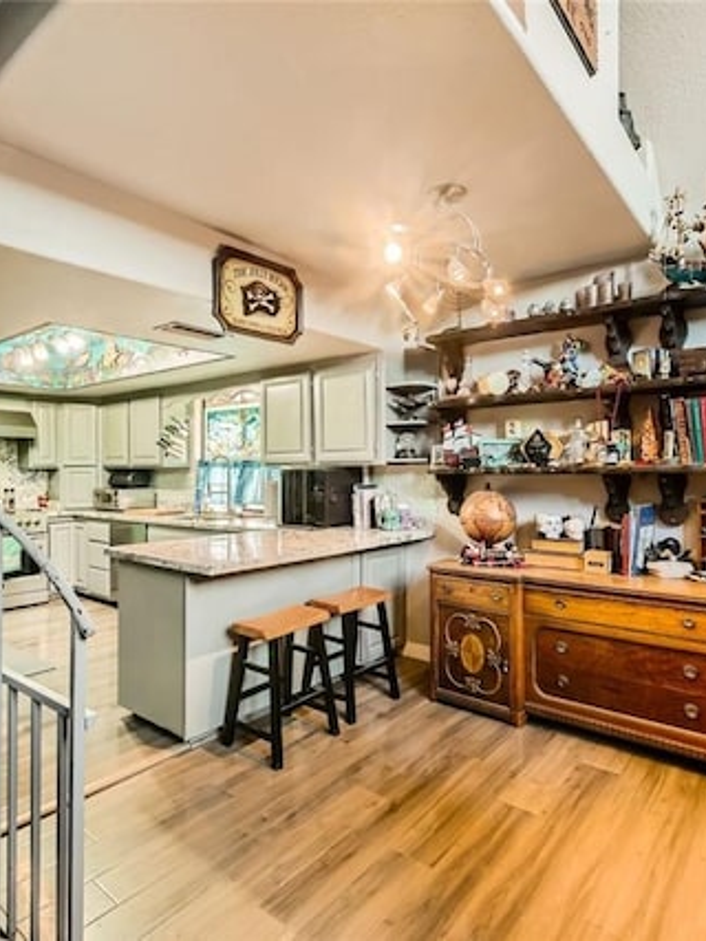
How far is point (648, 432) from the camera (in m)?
2.72
